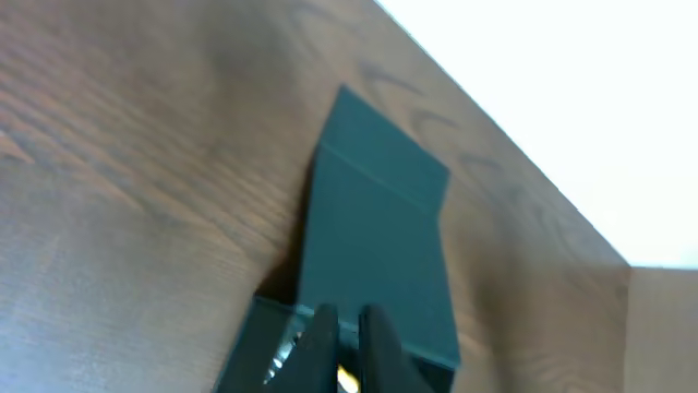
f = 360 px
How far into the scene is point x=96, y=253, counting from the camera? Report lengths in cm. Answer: 24.7 cm
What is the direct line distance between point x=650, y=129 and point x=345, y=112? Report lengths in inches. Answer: 18.1 in
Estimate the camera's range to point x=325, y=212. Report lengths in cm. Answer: 31.8 cm
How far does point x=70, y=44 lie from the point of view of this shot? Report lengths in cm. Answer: 24.7 cm
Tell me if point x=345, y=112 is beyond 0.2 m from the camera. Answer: yep
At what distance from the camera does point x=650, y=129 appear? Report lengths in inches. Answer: 20.1 in
